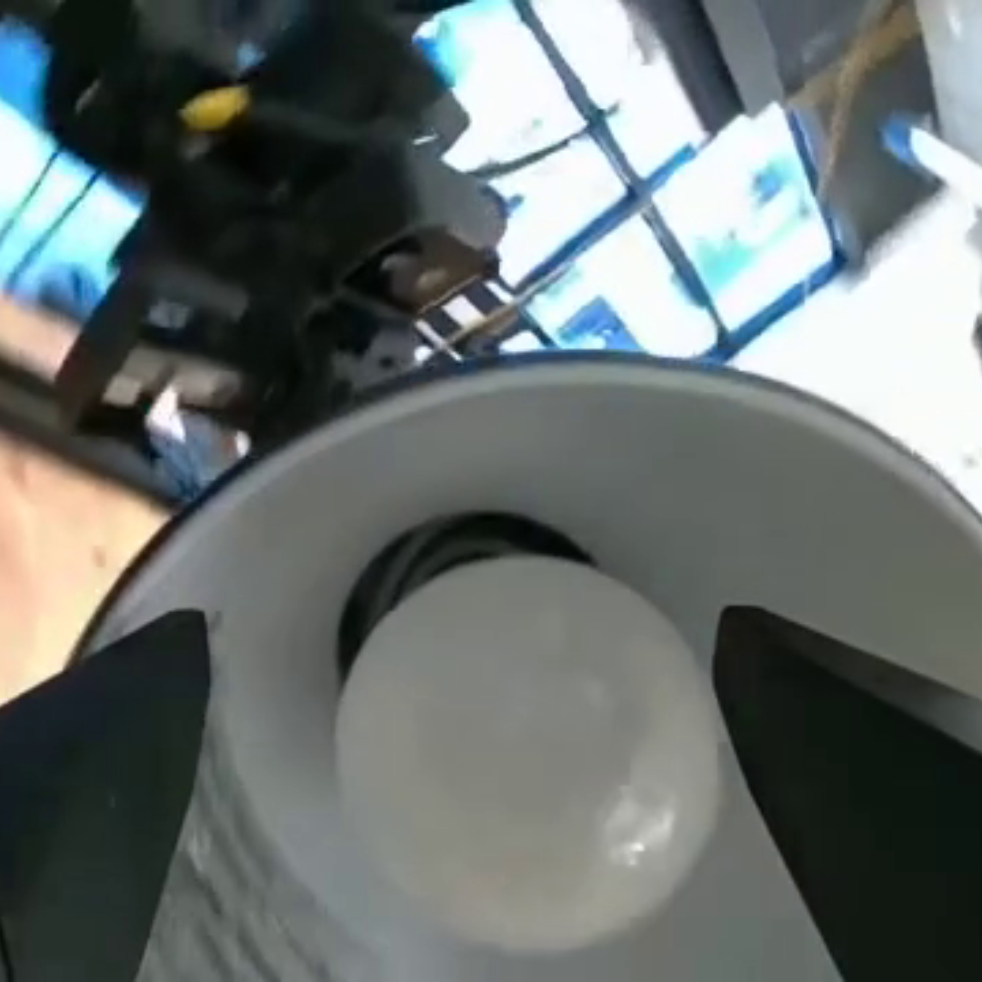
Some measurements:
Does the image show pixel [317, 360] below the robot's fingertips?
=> no
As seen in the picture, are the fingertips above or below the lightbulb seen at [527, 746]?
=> above
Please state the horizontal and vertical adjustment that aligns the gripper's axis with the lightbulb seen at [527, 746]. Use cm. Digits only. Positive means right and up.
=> (1.1, -2.5)
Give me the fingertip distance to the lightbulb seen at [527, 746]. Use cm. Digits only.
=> 3.0
